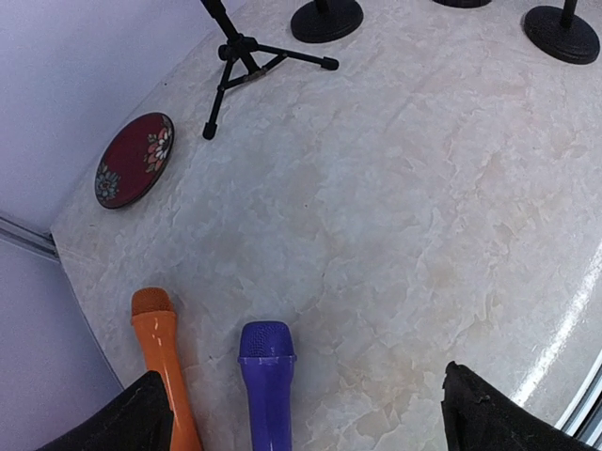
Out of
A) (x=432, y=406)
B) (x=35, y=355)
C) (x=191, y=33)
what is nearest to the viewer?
(x=432, y=406)

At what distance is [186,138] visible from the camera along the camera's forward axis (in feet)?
1.402

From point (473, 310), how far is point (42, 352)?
0.478 metres

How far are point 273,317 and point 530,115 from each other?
1.113ft

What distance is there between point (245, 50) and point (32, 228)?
1.584 ft

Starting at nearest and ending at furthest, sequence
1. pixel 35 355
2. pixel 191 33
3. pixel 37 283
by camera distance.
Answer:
pixel 35 355, pixel 37 283, pixel 191 33

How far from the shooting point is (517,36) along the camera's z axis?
32.2 cm

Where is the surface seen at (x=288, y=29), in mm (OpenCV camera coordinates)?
(-21, -303, 451)

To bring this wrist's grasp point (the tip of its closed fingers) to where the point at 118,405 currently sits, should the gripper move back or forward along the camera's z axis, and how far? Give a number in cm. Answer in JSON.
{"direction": "back", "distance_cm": 2.6}

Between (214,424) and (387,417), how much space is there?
6.48 inches

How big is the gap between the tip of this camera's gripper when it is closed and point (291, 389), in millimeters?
200

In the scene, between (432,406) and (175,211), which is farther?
(175,211)

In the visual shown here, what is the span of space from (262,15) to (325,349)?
525mm

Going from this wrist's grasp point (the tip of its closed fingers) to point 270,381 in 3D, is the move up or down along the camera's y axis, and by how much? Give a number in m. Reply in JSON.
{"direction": "down", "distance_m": 0.071}

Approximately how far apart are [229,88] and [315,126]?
16.1 centimetres

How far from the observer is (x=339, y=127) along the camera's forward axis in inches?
13.88

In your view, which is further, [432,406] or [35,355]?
[35,355]

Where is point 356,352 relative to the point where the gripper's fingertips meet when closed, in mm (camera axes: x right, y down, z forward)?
(45, 57, 171)

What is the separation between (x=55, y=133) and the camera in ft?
1.374

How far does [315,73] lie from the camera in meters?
0.395

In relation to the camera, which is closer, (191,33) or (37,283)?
(37,283)

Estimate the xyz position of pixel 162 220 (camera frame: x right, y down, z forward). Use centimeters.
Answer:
(-17.3, -0.7, 38.9)

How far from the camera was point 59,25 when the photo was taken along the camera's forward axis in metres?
0.326

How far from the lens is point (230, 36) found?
344mm

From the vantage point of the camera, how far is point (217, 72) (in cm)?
46.3

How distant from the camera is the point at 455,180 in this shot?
0.948ft

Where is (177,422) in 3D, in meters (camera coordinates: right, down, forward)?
(-0.117, 0.185, 0.260)
